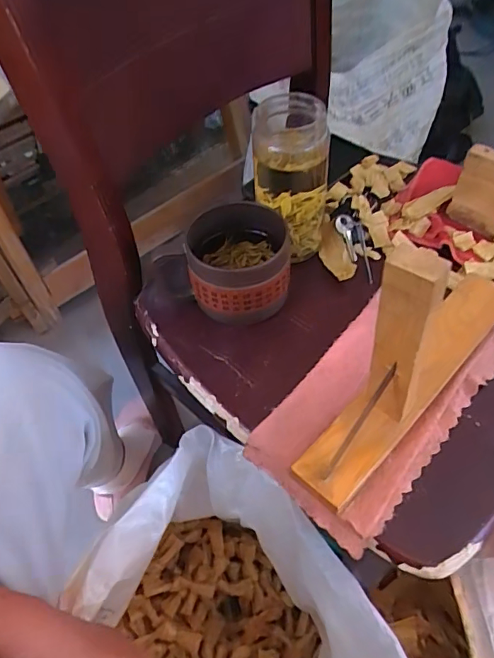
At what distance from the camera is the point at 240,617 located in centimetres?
60.7

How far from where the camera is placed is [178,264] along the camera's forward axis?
482 mm

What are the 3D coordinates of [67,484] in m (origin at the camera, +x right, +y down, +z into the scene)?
(-0.159, 0.138, 0.439)

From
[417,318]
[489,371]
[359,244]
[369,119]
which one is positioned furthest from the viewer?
[369,119]

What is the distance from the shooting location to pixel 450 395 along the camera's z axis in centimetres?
41.2

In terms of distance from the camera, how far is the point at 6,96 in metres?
0.652

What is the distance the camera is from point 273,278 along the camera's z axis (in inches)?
17.45

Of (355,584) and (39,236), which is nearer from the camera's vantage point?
(355,584)

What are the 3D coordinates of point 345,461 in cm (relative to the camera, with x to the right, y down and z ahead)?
(7.2, 9.8, 36.6)

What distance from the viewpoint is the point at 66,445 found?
0.423 meters

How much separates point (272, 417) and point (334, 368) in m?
0.072

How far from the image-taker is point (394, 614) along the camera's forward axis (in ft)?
2.206

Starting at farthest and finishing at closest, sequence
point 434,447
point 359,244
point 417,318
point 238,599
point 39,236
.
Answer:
point 39,236, point 238,599, point 359,244, point 434,447, point 417,318

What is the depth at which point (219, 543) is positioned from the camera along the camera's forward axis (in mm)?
627

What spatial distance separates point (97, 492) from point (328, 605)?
1.314ft

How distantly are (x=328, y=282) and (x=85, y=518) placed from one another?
0.518 m

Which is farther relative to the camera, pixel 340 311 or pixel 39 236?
pixel 39 236

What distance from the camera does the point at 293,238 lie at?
50.1 centimetres

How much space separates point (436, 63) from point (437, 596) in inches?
31.77

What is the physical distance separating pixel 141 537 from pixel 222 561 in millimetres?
179

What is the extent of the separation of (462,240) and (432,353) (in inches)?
6.59

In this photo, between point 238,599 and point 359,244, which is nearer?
point 359,244

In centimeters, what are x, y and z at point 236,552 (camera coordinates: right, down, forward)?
(-1.3, 28.3, 63.0)
